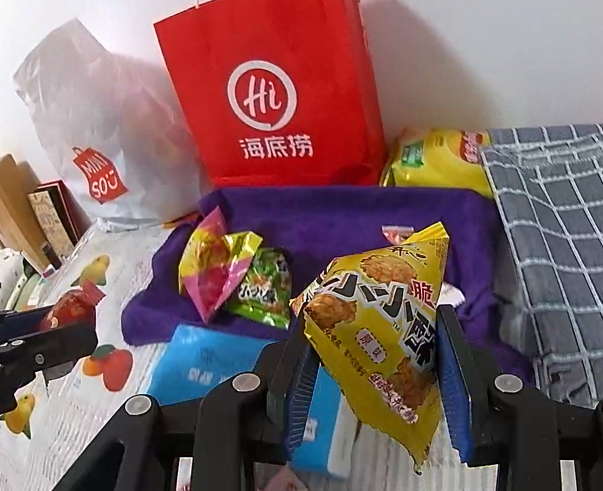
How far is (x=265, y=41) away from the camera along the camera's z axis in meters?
0.324

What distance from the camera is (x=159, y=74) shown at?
0.514 m

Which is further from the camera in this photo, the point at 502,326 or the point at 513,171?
the point at 513,171

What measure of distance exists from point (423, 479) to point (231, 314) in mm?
232

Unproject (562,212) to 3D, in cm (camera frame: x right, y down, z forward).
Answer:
(26.0, -3.1, 29.9)

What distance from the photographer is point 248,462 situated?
6.5 centimetres

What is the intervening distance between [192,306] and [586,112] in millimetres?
559

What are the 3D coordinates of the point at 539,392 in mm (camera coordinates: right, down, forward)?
(51, 35, 65)

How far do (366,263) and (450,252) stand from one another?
0.857ft

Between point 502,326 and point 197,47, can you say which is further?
point 197,47

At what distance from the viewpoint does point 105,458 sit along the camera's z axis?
0.198ft

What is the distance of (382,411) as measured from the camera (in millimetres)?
100

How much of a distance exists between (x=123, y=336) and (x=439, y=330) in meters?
0.381

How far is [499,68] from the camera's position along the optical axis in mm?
374

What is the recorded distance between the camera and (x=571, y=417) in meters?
0.060

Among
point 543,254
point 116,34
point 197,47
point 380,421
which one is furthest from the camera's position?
point 116,34

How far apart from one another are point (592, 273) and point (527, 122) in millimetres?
261

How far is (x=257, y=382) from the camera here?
8.3 centimetres

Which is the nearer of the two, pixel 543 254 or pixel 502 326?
pixel 543 254

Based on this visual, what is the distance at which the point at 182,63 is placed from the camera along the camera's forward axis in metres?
0.369

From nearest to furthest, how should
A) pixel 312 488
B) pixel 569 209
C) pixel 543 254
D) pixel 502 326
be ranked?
1. pixel 312 488
2. pixel 543 254
3. pixel 502 326
4. pixel 569 209

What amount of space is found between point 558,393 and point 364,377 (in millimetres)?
181

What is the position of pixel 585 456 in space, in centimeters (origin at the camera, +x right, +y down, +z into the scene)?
(6.0, 5.0, 5.3)
